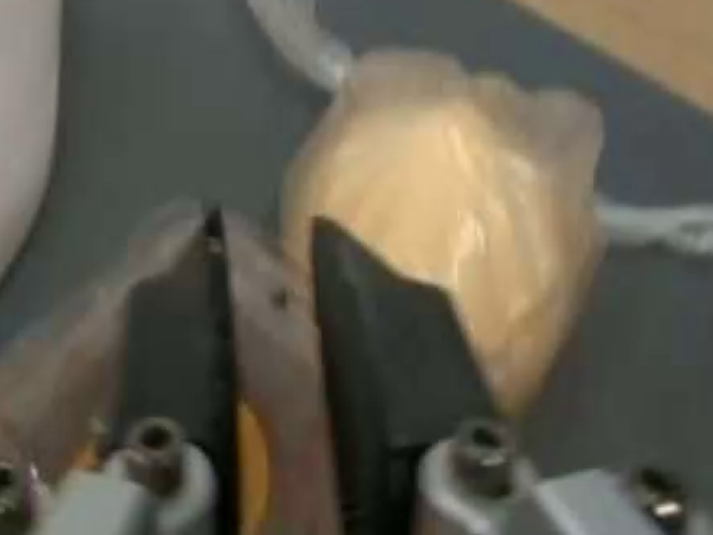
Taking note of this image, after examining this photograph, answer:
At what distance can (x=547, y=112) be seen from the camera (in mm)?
215

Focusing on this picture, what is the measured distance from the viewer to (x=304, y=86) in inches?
11.78

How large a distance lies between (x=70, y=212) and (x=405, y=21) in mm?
154

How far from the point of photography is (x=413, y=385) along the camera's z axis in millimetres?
98

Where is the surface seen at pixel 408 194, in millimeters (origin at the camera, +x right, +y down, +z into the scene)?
(12, -14, 202)

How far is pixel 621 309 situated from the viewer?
25.6cm

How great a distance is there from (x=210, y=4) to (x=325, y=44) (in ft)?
0.20

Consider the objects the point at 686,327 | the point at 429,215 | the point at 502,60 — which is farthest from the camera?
the point at 502,60

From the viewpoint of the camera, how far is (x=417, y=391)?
0.317 feet

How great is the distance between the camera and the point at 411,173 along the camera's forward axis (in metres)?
0.20

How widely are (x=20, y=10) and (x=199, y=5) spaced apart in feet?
0.47

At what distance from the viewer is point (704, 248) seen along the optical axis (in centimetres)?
27.2

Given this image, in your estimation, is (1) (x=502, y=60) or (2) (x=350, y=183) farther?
(1) (x=502, y=60)

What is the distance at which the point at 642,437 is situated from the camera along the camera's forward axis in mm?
231

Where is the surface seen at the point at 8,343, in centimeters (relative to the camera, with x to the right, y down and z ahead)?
(-10.2, 1.7, 21.8)

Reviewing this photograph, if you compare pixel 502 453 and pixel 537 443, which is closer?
pixel 502 453

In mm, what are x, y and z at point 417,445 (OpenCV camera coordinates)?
(6, 15, 90)

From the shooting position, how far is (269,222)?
25.8 cm

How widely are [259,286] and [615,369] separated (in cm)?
10.9

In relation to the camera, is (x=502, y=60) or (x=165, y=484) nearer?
(x=165, y=484)

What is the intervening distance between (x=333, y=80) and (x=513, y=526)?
0.708 feet

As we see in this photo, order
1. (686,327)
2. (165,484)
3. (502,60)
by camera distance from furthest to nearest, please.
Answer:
(502,60), (686,327), (165,484)

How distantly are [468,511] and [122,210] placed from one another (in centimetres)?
19.3
